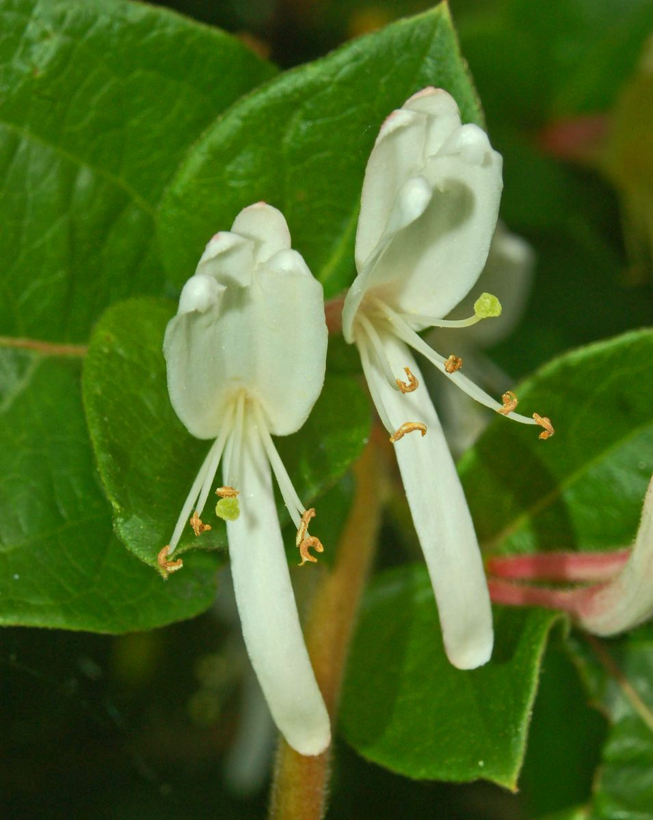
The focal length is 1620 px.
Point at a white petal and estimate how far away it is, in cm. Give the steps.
Position in the image: (440, 518)
Opposite edges: (393, 338), (476, 666)
Span in pixels = sqrt((476 - 393)^2 + (666 - 338)^2) = 338 px
Real span: about 1.9 cm
Distance from the camera = focal length * real span / span in pixels = 1620 * 1.9 / 338 = 9.1 cm
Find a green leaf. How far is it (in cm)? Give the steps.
Position in the image: (167, 446)
Opposite edges: (86, 409), (344, 468)
Span in pixels = sqrt((344 - 86)^2 + (468 - 409)^2) = 265 px
Real span: about 1.5 cm
Distance from the camera = focal length * real span / span in pixels = 1620 * 1.5 / 265 = 9.2 cm
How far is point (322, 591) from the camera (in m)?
0.102
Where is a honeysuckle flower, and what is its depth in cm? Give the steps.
Position in the image: (416, 297)
Opposite edges: (416, 96), (457, 666)
Span in pixels = sqrt((457 - 416)^2 + (666 - 96)^2) = 571 px
Real span: about 3.2 cm
Distance from the camera = focal length * real span / span in pixels = 1620 * 3.2 / 571 = 9.1 cm
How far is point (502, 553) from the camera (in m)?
0.108
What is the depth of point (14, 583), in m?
0.094
